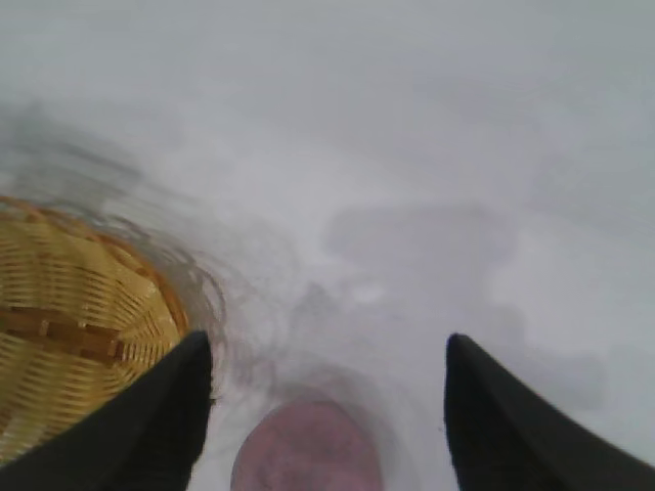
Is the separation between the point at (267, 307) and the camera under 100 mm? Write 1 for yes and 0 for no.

0

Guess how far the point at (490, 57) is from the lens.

approx. 240 mm

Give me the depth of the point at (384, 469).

approx. 231 mm

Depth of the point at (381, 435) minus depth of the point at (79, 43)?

approx. -43 mm

